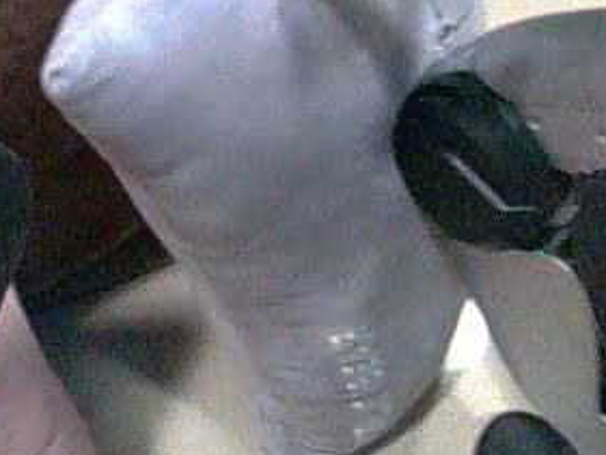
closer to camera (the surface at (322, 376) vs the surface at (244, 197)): The surface at (244, 197).
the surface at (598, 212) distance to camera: 10cm.
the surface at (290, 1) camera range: 35cm.
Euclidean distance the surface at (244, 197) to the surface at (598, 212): 28cm.
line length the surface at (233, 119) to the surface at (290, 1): 5cm.
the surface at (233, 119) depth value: 35cm.
